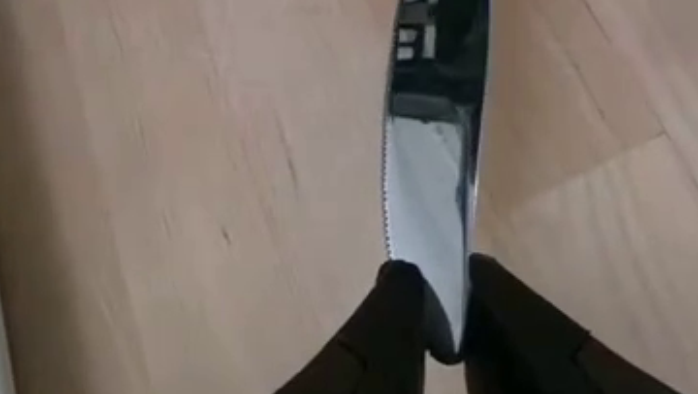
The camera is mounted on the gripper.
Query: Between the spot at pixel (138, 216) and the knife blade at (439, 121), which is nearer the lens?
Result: Looks like the knife blade at (439, 121).
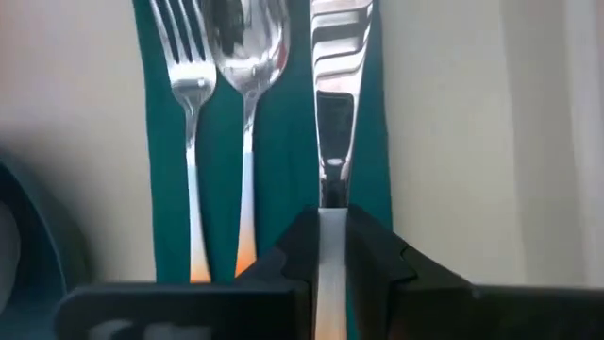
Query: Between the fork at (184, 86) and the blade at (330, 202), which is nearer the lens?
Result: Looks like the blade.
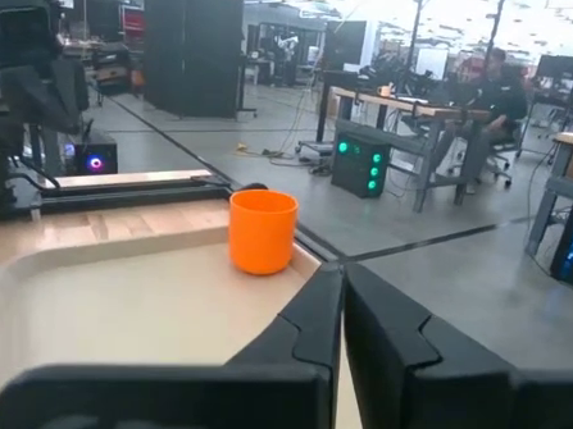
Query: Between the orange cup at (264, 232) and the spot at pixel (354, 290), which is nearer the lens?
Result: Looks like the spot at pixel (354, 290).
